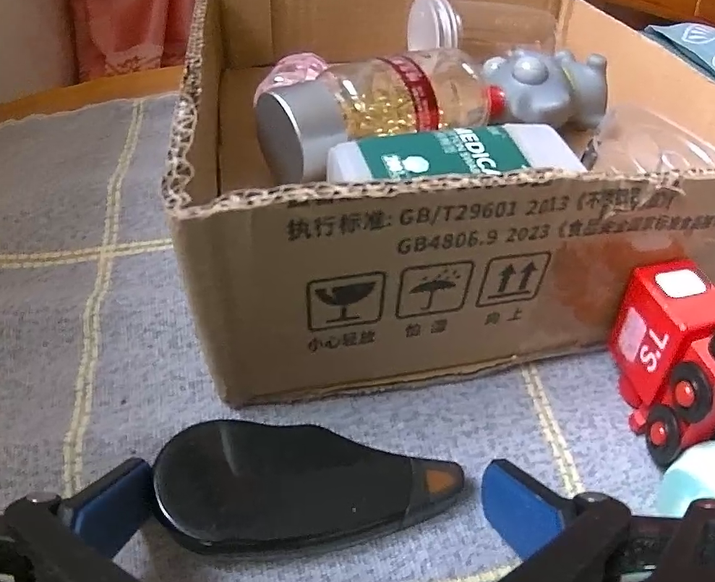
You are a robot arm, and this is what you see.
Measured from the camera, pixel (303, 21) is 0.31 meters away.
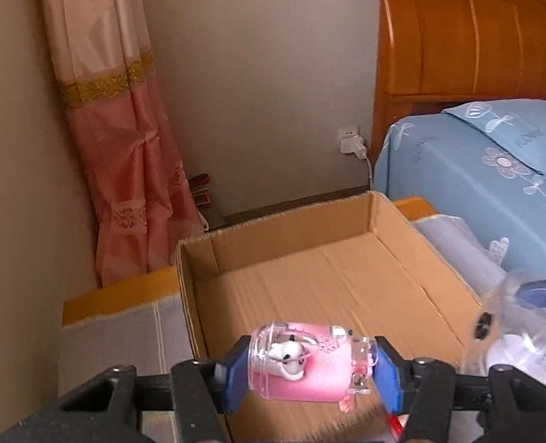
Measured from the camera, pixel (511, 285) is 0.14 meters away.
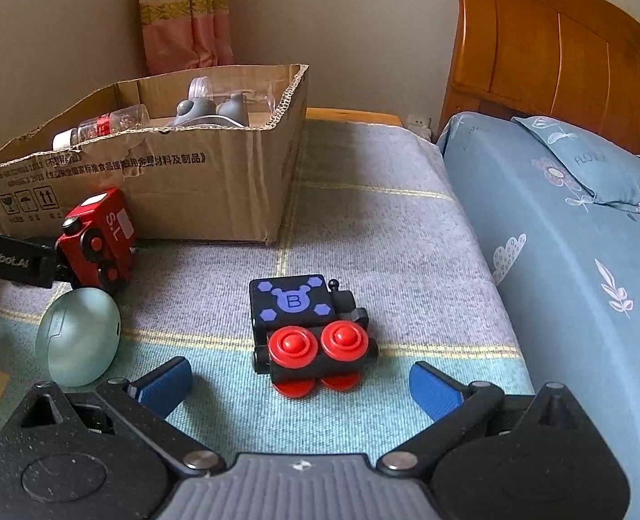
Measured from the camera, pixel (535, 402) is 0.07 meters away.
